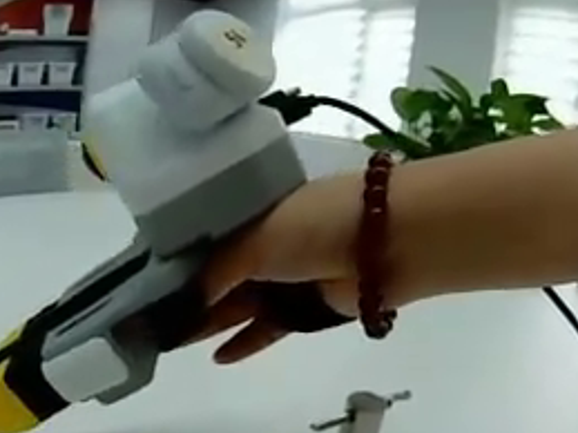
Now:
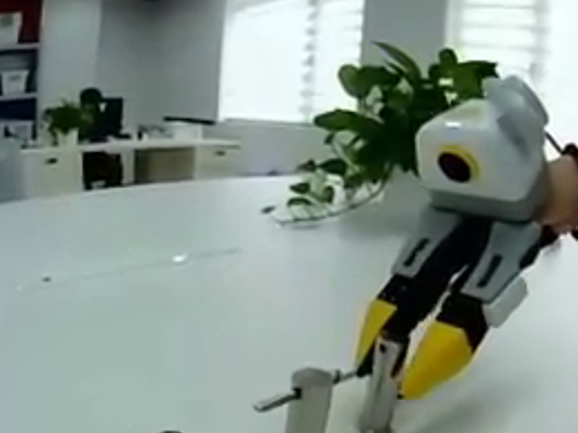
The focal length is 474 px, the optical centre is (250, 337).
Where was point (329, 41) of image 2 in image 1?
[377, 59]
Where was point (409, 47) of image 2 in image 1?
[461, 74]
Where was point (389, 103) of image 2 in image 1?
[438, 129]
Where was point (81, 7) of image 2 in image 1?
[132, 5]
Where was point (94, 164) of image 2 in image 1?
hidden
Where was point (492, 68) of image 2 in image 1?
[542, 102]
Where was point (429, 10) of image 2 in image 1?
[478, 35]
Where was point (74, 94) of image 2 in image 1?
hidden
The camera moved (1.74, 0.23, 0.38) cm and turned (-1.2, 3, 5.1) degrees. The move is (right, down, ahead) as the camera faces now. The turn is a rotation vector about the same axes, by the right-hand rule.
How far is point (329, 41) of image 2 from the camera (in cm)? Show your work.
Match in image 1: (377, 59)
Lens distortion: too large to triangulate
Depth by eye ~ 286.7 cm
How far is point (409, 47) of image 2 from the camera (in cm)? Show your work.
Match in image 1: (461, 74)
Lens distortion: too large to triangulate
Depth by eye ~ 232.2 cm
